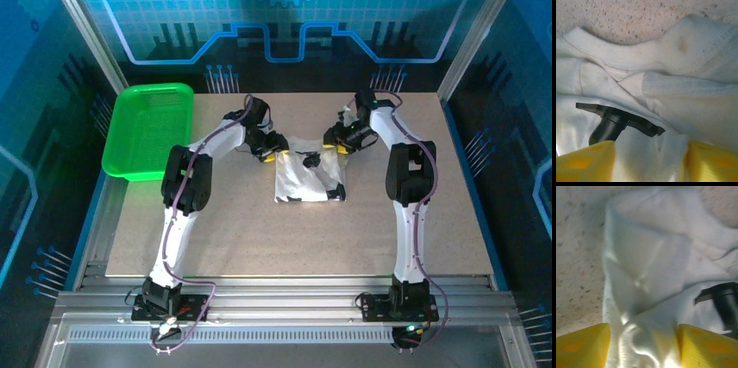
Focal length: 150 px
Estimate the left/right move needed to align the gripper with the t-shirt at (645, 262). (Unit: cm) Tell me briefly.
It's 0.1 cm right.
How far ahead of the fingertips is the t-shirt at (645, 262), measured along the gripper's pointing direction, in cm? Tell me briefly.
Roughly 2.7 cm.
